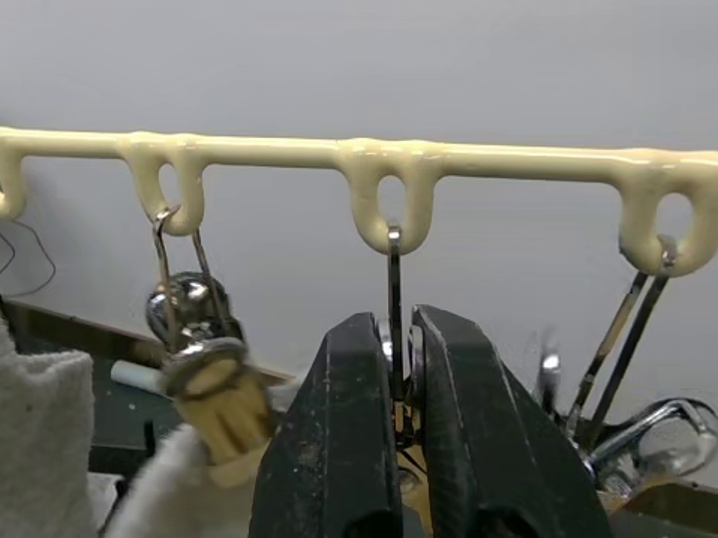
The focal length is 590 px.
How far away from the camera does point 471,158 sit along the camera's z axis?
10.1 centimetres

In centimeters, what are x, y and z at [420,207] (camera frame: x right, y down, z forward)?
(1.1, -1.1, 10.3)

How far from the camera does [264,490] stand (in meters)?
0.065

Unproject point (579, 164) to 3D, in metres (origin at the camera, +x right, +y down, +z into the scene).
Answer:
(0.037, -0.018, 0.100)

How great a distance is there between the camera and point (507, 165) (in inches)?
4.00

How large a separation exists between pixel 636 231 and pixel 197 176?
0.088 metres

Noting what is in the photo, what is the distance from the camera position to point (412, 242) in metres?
0.105

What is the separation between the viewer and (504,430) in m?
0.069

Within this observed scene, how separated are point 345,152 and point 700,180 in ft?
0.189

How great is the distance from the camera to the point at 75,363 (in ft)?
0.614

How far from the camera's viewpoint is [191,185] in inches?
4.99

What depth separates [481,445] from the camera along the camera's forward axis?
2.64 inches

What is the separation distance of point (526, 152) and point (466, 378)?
1.76 inches

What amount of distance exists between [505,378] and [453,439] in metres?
0.013

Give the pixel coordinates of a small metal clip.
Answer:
(394, 286)
